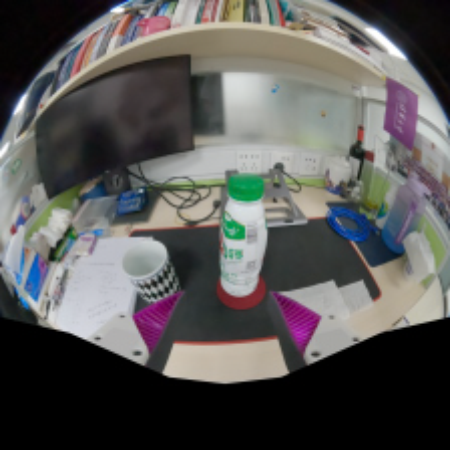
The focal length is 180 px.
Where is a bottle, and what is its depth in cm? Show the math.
Location: (244, 226)
Opposite edges: (221, 236), (266, 236)
Size in the image = 266 - 221 = 45 px
Actual size: about 5.3 cm
Distance = focal length * actual size / size in the image = 180 * 5.3 / 45 = 21.2 cm
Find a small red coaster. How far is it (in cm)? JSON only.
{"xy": [248, 302], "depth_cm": 27.4}
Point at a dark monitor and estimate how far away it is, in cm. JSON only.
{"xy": [141, 111], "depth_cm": 36.4}
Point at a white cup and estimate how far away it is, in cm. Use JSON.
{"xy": [147, 264], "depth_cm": 28.1}
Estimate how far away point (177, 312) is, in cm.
11.3
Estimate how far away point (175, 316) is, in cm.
10.7
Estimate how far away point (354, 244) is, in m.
0.363
